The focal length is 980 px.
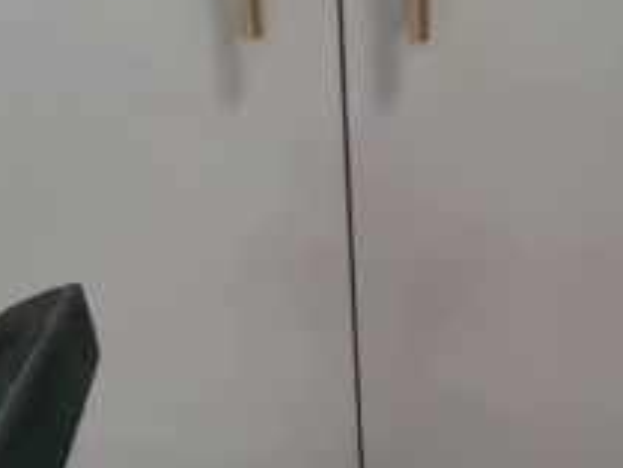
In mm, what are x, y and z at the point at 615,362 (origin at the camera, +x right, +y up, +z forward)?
(196, -83, 606)

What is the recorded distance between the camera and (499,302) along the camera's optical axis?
59.2 centimetres

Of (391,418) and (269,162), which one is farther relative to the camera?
(391,418)

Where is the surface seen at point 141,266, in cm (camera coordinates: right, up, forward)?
(-10.5, -2.2, 60.7)

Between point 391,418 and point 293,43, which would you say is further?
point 391,418

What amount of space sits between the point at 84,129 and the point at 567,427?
36.6 centimetres

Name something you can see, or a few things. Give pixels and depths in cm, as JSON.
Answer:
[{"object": "shut cabinet doors", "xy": [332, 195], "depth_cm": 56.4}]

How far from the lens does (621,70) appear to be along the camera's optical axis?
502 millimetres

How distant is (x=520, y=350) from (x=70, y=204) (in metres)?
0.292

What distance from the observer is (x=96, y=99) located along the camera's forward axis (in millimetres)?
549

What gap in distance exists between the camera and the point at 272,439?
679 millimetres

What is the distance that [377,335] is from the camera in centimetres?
61.6

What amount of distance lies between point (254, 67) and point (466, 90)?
112 mm

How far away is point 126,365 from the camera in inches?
25.67

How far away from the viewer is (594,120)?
519 millimetres

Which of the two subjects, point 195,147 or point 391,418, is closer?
point 195,147

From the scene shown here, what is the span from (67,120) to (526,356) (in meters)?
0.312

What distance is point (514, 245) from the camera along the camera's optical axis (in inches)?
22.35
